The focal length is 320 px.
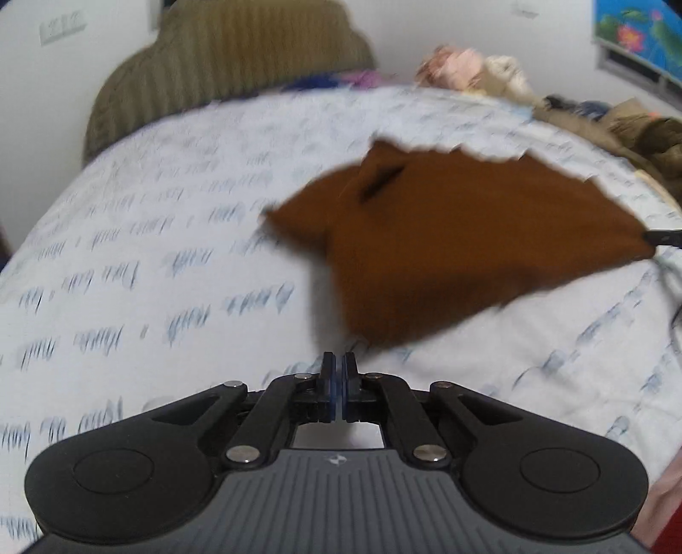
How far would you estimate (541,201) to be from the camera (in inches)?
11.80

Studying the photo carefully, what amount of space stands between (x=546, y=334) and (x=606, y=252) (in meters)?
0.15

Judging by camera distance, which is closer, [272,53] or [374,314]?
[374,314]

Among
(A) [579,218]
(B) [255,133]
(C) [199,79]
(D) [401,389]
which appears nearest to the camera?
(D) [401,389]

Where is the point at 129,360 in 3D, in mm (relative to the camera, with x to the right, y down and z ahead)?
(-129, 47, 164)

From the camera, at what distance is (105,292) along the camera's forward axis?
0.20m

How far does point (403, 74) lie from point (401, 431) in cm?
262.9

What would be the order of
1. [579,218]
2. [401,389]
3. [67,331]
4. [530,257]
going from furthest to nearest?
[579,218], [530,257], [67,331], [401,389]

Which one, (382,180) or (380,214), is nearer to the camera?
(380,214)

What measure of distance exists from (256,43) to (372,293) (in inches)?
61.59

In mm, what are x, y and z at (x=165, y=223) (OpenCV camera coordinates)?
(-165, -58, 272)

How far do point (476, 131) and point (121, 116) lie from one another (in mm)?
1117

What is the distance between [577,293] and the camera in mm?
203

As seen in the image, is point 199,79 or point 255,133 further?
point 199,79

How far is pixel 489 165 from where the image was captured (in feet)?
1.27

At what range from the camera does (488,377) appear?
15.7 cm

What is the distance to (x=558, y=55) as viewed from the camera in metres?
1.35

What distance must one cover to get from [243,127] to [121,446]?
567 mm

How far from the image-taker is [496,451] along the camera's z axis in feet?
0.19

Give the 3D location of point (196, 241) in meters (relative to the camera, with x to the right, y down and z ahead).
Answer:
(-0.121, -0.036, 0.256)

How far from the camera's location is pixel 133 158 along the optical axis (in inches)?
17.07

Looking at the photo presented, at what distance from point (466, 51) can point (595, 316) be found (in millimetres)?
1365

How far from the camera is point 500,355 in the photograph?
0.551 ft
